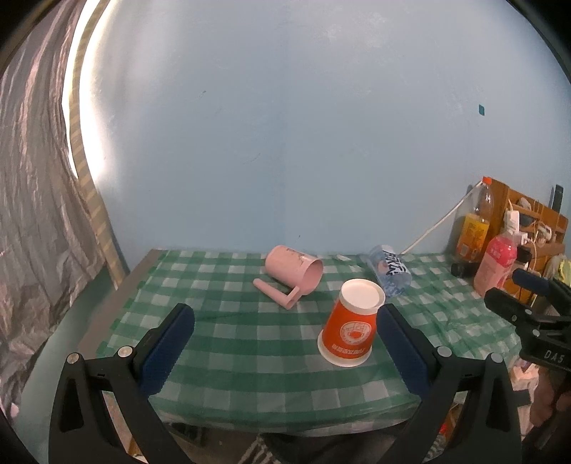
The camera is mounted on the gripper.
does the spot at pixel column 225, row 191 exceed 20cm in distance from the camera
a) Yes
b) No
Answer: a
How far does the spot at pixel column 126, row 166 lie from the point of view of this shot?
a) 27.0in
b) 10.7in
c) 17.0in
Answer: c
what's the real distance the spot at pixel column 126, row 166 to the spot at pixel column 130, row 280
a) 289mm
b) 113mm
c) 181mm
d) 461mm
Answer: a
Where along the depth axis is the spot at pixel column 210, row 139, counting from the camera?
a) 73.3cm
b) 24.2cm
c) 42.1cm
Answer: c
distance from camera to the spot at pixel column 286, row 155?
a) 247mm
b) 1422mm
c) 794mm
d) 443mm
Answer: d
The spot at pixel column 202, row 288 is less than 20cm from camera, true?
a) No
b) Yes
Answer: a
